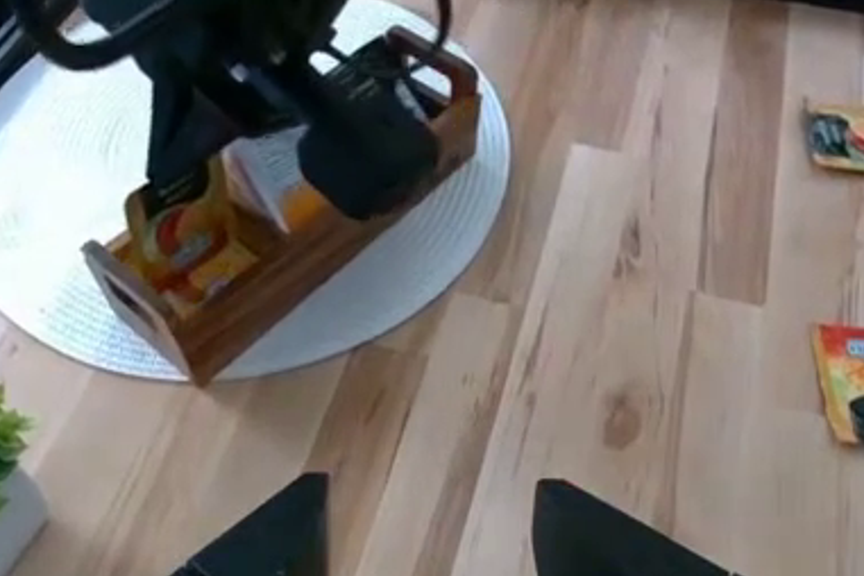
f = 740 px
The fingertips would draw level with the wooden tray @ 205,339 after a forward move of 278 mm.
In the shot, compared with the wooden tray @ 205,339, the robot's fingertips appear lower.
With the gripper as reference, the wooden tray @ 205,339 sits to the left.
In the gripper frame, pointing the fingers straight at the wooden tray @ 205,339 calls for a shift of 103 mm to the left and 54 mm down.
